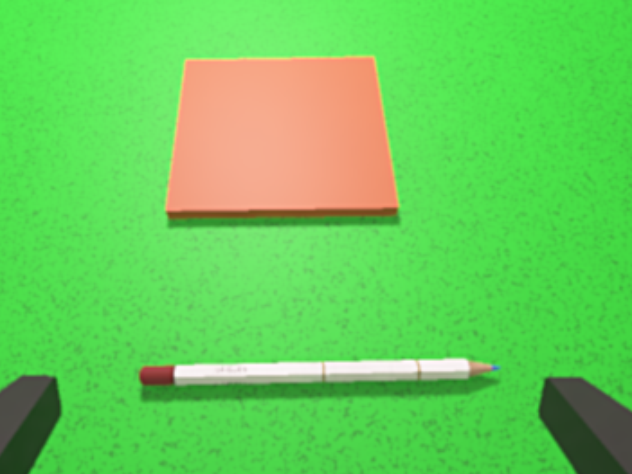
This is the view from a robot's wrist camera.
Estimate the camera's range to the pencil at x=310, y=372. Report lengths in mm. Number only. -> 197
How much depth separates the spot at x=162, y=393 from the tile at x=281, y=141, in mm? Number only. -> 66
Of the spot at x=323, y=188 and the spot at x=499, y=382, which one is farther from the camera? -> spot at x=323, y=188
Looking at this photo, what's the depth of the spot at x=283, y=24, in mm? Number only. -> 324
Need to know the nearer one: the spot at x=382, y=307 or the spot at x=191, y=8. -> spot at x=382, y=307
